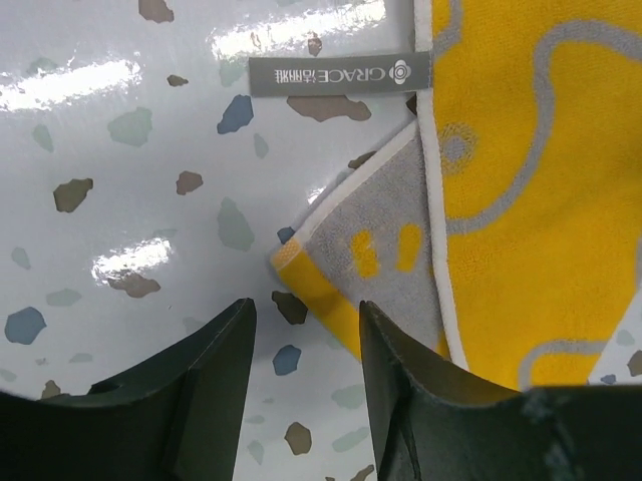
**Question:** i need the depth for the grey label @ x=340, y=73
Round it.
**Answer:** 14 cm

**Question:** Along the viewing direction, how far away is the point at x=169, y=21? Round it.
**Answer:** 12 cm

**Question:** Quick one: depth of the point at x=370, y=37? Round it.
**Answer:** 14 cm

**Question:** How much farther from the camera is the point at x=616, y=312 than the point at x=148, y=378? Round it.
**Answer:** 11 cm

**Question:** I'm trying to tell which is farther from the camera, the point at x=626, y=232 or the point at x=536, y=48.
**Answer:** the point at x=626, y=232

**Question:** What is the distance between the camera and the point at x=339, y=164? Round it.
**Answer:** 15 cm

